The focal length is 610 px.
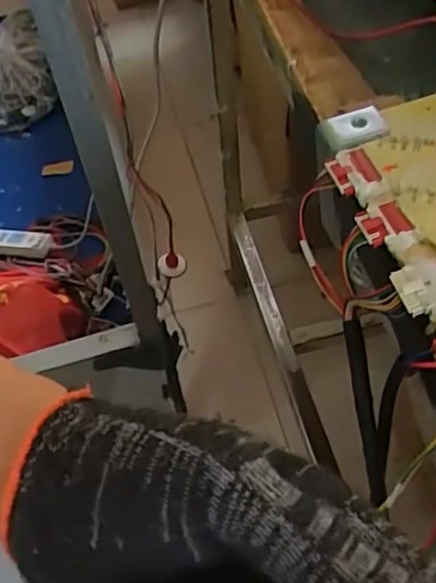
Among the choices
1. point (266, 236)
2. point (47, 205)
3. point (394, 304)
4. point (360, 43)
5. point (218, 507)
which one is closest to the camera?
point (218, 507)

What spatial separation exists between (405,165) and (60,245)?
1.015 meters

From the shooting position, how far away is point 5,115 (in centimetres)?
160.0

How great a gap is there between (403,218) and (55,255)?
39.62 inches

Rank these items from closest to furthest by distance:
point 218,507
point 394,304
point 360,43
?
1. point 218,507
2. point 394,304
3. point 360,43

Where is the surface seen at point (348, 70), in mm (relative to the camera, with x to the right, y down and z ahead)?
(99, -168, 468)

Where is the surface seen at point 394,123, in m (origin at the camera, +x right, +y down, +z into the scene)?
(0.113, -0.107, 0.391)

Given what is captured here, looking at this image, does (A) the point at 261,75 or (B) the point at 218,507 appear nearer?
(B) the point at 218,507

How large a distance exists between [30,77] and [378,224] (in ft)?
4.922

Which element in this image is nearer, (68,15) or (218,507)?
(218,507)

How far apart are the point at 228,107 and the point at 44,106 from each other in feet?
2.515

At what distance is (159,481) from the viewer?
15.8 centimetres

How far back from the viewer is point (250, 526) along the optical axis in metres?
0.151

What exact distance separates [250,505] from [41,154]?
1.483 metres

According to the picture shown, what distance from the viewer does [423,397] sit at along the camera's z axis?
68.1cm

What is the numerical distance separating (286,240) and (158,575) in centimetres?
109.1

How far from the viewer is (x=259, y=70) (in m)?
1.584

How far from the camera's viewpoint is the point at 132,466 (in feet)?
0.534

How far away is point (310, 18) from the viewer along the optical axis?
510mm

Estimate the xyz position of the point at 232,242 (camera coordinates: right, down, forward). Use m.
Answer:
(0.030, -0.096, 1.211)

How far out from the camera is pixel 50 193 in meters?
1.429

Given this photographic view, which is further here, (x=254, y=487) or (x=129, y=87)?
(x=129, y=87)

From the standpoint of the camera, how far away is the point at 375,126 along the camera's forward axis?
0.390 m
